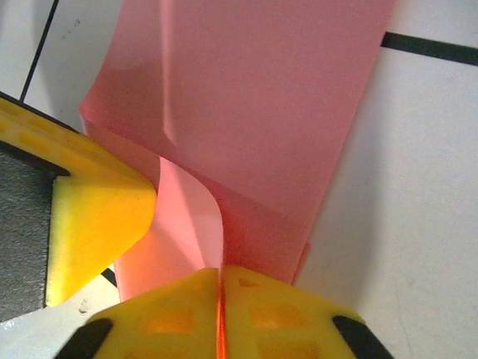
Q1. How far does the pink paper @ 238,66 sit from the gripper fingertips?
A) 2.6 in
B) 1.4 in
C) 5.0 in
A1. A)

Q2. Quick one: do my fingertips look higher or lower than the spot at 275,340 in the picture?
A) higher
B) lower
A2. A)

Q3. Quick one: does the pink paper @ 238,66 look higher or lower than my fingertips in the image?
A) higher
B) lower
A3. A)

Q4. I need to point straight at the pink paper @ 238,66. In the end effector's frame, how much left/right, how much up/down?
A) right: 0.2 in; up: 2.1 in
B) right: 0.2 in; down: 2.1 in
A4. A)

